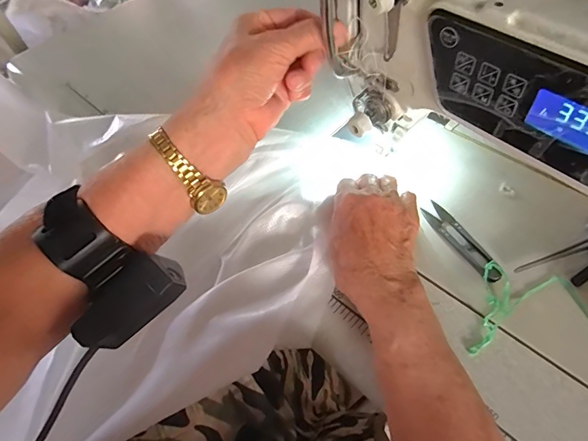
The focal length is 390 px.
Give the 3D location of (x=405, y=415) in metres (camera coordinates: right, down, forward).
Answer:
(0.075, 0.130, 0.254)

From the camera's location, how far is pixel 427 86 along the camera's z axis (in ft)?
0.841

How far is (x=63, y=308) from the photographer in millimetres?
265

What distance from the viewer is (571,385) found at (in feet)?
0.902

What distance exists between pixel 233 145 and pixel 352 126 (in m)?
0.088

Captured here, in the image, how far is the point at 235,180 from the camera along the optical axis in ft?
1.319

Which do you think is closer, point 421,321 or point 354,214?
point 421,321

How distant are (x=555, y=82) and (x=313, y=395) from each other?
608mm

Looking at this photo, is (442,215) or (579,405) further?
(442,215)

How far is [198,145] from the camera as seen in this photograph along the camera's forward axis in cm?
26.3

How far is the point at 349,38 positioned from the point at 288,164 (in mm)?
165

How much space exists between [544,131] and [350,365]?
0.222 m

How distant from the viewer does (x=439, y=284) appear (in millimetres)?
334

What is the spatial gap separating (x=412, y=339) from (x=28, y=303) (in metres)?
0.243

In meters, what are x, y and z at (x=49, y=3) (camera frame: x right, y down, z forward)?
(-0.928, -0.833, 1.607)

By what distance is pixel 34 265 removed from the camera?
0.834 feet

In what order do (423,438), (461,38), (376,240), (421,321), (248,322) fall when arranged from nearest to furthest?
(461,38) < (423,438) < (421,321) < (376,240) < (248,322)

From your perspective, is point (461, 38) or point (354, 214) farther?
point (354, 214)

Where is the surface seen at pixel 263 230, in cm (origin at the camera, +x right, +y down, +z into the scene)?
(-2.9, 0.9, 38.0)

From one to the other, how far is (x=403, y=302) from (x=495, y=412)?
0.105 meters

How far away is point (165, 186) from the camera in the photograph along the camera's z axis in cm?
26.4

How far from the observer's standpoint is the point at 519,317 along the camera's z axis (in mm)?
307

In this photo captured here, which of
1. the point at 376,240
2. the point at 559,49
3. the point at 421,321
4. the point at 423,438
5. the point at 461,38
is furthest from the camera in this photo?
the point at 376,240
